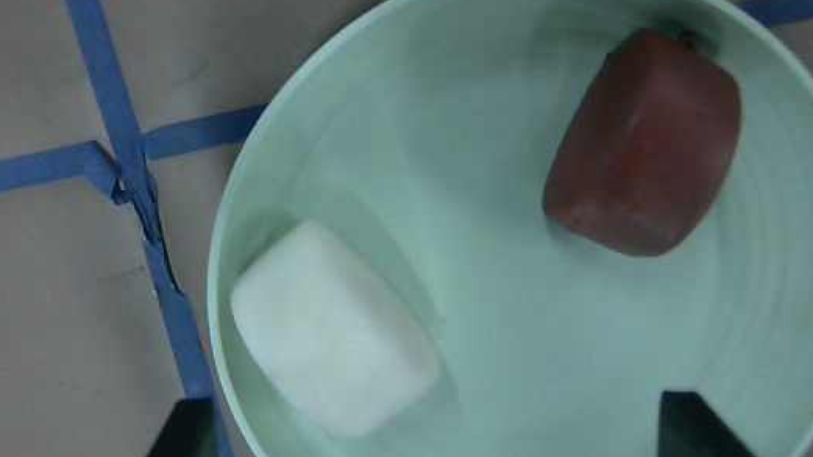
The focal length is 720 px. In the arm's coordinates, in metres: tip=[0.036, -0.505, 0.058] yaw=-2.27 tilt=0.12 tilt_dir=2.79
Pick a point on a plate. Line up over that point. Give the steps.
Plate: at (497, 294)
Where the gripper would land: (409, 307)
Error right in the image ~ 0.029 m
Error up in the image ~ -0.002 m
Image right, in the arm's axes = (cos(yaw), sin(yaw)) = (cos(-2.27), sin(-2.27)) = (-0.644, -0.765)
Image up, in the arm's axes = (-sin(yaw), cos(yaw)) = (0.765, -0.644)
Move = error right * image right + error up * image up = 0.029 * (-0.644, -0.765) + (-0.002) * (0.765, -0.644) = (-0.020, -0.021) m
New position = tip + move = (0.036, -0.505) + (-0.020, -0.021) = (0.016, -0.526) m
Length of the move = sqrt((-0.020)**2 + (-0.021)**2) = 0.029 m
Lined up to begin with (within 0.02 m)? 0.029 >= 0.02, so no
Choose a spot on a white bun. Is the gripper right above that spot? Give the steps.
White bun: at (334, 329)
Where the gripper would land: (409, 307)
Error right in the image ~ -0.022 m
Error up in the image ~ -0.002 m
Image right, in the arm's axes = (cos(yaw), sin(yaw)) = (cos(-2.27), sin(-2.27)) = (-0.644, -0.765)
Image up, in the arm's axes = (-sin(yaw), cos(yaw)) = (0.765, -0.644)
Move = error right * image right + error up * image up = -0.022 * (-0.644, -0.765) + (-0.002) * (0.765, -0.644) = (0.013, 0.018) m
New position = tip + move = (0.036, -0.505) + (0.013, 0.018) = (0.049, -0.487) m
Length of the move = sqrt(0.013**2 + 0.018**2) = 0.022 m
Lined up (within 0.02 m)? 0.022 >= 0.02, so no
